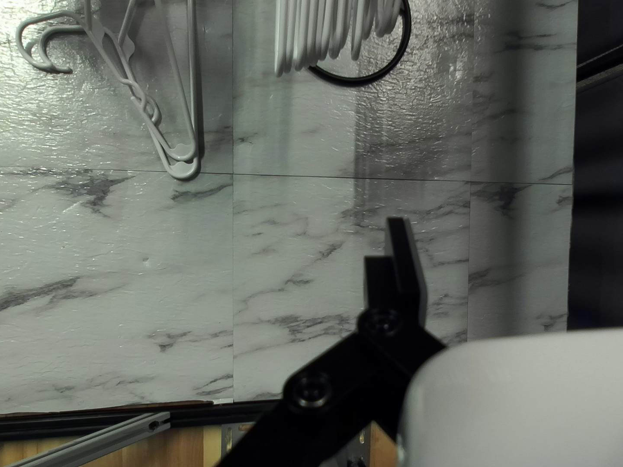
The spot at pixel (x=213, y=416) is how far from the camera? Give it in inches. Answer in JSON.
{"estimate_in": 22.1}
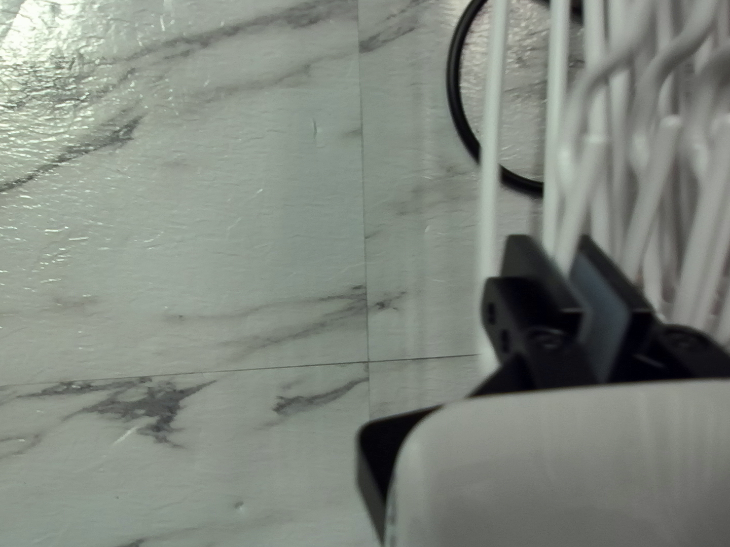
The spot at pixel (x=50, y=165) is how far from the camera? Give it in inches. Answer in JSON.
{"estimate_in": 12.8}
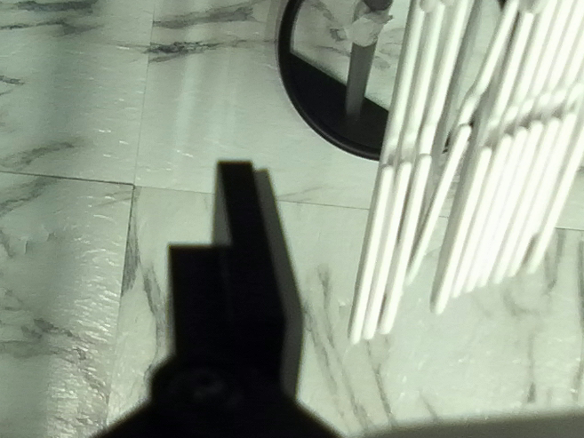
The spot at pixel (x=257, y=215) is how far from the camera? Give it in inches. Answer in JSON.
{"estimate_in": 5.2}
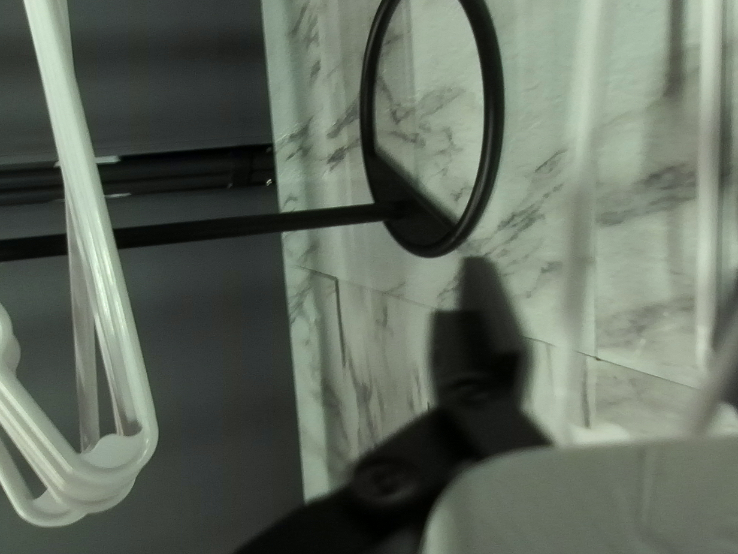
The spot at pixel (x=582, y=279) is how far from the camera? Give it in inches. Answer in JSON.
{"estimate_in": 10.9}
